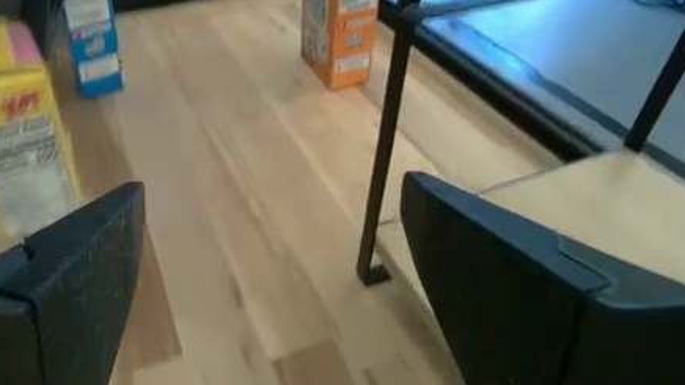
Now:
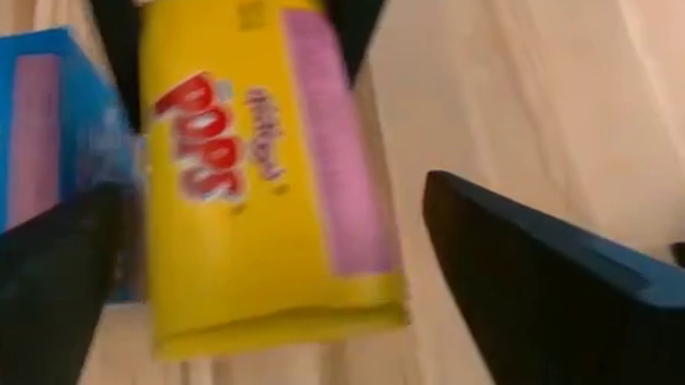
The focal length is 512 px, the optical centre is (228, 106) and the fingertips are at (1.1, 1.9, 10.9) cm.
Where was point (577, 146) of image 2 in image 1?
[287, 230]
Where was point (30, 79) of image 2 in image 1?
out of view
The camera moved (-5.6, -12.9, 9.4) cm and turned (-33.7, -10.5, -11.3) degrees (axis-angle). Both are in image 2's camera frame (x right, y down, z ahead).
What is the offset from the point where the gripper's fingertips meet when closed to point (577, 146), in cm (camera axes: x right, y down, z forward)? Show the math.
In image 1: (287, 230)
Lens distortion: small
Corrected for the turn = (287, 230) rotated by (33.7, 10.5, 11.3) degrees = (395, -61)
Disparity in y = -61 - 146 = -207 px
Pixels from centre = -61 - 106 = -167 px
Depth = (focal length * move down - pixels from centre * move ahead) / disparity = (512 * (-12.9) - (-167) * 9.4) / (-207) = (-6604.8 - (-1569.8)) / (-207) = -5035 / (-207) = 24.3 cm
Right of the camera = (x - centre x) * depth / focal length = (577 - 228) * 24.3 / 512 = 16.6 cm
Down from the camera = (y - centre y) * depth / focal length = (146 - 106) * 24.3 / 512 = 1.9 cm
Offset = (right, down, depth) - fingertips = (16.6, 1.9, 24.3) - (1.1, 1.9, 10.9) = (15.5, 0.0, 13.4) cm
Between the fingers? no
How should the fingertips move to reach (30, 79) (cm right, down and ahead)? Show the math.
In image 1: out of view, so can't triangulate
Depth by eye: about 13.1 cm
Right of the camera = (x - centre x) * depth / focal length = (30 - 228) * 13.1 / 512 = -5.1 cm
Down from the camera = (y - centre y) * depth / focal length = (79 - 106) * 13.1 / 512 = -0.7 cm
Offset = (right, down, depth) - fingertips = (-5.1, -0.7, 13.1) - (1.1, 1.9, 10.9) = (-6.2, -2.6, 2.2) cm
Between the fingers? no
